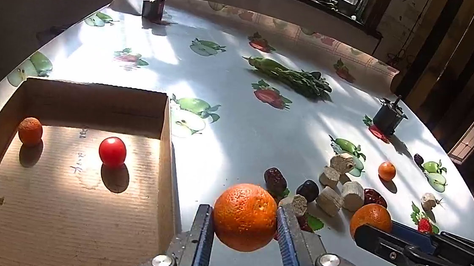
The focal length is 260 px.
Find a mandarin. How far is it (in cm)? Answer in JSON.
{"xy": [245, 208], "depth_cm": 11.3}
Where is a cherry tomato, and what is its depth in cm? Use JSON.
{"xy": [111, 149], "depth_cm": 23.1}
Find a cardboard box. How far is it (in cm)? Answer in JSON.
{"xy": [34, 218], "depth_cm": 16.9}
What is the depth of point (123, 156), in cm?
24.0
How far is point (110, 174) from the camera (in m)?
0.24
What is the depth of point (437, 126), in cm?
136.9
